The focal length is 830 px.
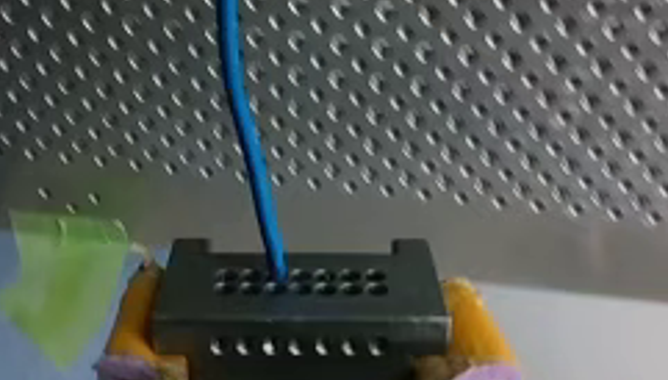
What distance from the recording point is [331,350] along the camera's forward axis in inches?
4.95

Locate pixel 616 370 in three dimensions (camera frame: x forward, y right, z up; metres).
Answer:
(0.707, 0.233, -0.149)

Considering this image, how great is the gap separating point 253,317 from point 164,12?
11.36 inches

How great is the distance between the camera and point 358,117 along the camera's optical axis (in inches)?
16.46

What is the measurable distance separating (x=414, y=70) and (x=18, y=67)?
0.199 m

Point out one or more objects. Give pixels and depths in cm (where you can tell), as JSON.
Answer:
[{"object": "perforated table", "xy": [564, 31], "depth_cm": 37.6}, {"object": "blue cable", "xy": [231, 31]}, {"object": "dark connector", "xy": [297, 295]}]

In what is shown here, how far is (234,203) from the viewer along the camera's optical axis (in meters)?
0.468

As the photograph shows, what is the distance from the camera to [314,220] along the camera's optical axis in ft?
1.543

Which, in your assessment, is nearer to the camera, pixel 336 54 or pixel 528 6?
pixel 528 6

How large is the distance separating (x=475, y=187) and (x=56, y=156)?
229 mm

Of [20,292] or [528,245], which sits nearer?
[528,245]

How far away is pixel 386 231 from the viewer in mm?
472

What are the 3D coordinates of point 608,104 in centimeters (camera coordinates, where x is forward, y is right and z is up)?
(39.9, 12.8, 4.0)

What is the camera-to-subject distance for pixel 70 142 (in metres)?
0.447

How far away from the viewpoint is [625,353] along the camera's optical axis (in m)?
0.689

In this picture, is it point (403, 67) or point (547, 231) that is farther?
point (547, 231)

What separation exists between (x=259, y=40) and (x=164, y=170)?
0.339 ft

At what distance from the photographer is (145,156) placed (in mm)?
450
